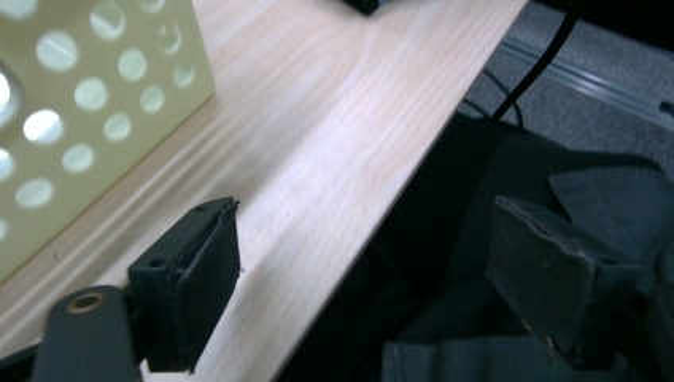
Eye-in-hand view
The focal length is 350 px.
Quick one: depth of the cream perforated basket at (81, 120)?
~10.3 centimeters.
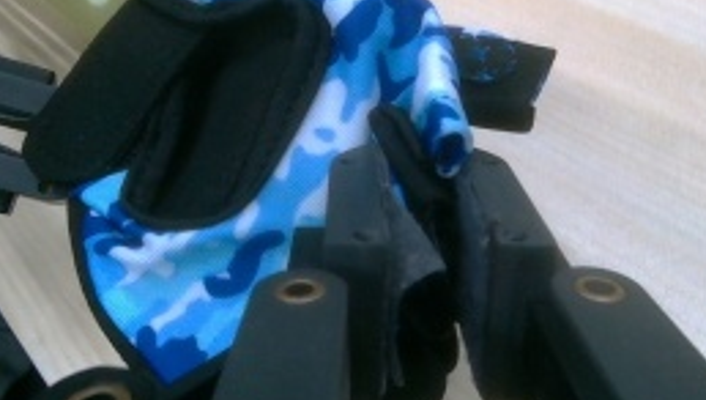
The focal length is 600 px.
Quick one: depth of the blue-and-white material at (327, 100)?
~8.7 centimeters.
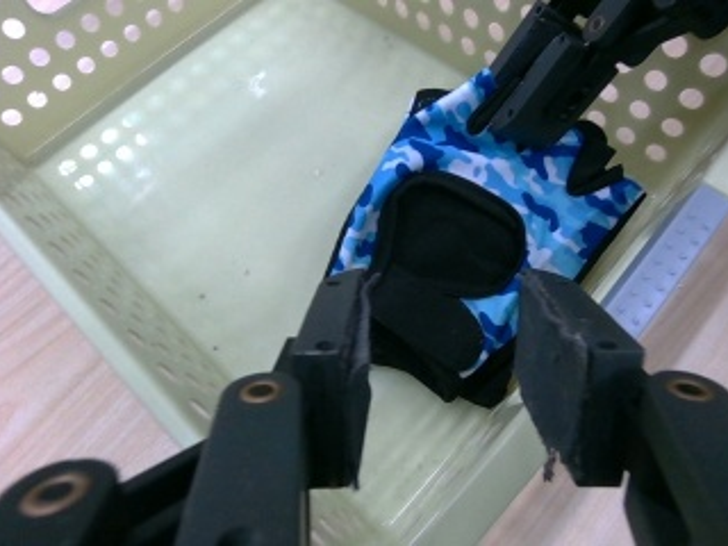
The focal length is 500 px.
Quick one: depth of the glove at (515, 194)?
~17.9 centimeters.
